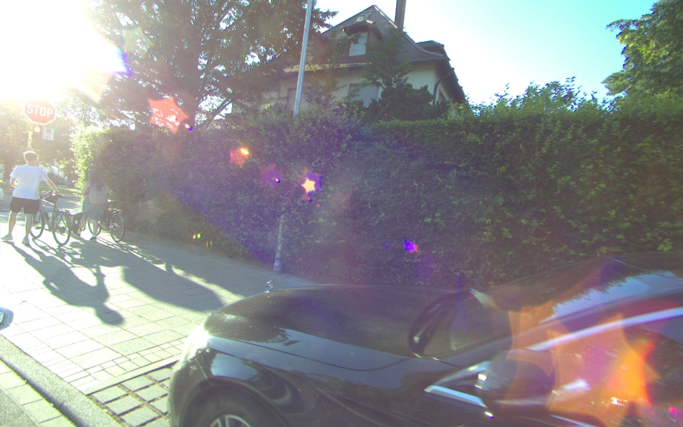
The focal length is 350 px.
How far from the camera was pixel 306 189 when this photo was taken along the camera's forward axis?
6647mm

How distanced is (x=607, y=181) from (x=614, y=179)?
0.32ft

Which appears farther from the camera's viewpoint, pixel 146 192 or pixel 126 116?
pixel 126 116

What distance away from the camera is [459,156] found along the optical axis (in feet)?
17.1

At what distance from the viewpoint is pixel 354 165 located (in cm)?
630

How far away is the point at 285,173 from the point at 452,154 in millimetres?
3334

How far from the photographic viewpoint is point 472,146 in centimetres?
506

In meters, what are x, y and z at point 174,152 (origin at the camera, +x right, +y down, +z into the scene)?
(-4.15, -1.67, 8.66)

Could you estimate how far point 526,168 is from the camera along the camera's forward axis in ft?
15.0

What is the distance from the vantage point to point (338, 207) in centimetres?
636

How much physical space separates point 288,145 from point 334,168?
1216 millimetres

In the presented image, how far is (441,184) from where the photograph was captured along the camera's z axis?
5328mm

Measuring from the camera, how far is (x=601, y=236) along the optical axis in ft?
13.9

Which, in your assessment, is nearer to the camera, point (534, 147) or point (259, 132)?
point (534, 147)

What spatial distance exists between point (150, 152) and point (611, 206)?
9846mm

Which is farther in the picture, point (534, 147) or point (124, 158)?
point (124, 158)

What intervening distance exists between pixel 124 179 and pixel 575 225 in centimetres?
1073

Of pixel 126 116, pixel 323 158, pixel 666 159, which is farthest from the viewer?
pixel 126 116

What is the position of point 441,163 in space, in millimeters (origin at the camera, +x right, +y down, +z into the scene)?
(1492, -864, 5298)

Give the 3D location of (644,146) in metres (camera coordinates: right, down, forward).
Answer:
(3.41, -0.83, 3.97)

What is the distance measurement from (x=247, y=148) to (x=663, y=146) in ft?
21.7

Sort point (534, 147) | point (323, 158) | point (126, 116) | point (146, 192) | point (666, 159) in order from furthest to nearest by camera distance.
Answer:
point (126, 116), point (146, 192), point (323, 158), point (534, 147), point (666, 159)

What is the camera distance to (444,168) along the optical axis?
5.44 meters
